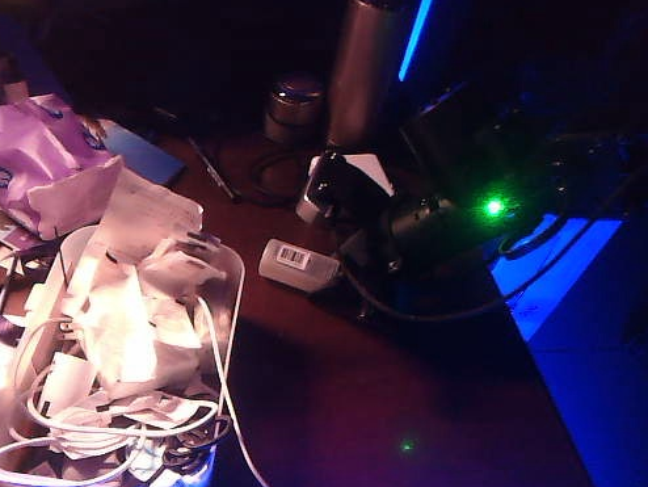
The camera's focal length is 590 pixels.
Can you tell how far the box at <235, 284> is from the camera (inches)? 19.6
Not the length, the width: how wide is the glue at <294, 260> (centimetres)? 3.8
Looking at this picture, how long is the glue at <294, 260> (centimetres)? 7.5
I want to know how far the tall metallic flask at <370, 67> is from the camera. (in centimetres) 64.5
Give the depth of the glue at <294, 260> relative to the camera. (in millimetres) 573
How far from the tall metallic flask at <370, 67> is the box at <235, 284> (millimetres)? 314
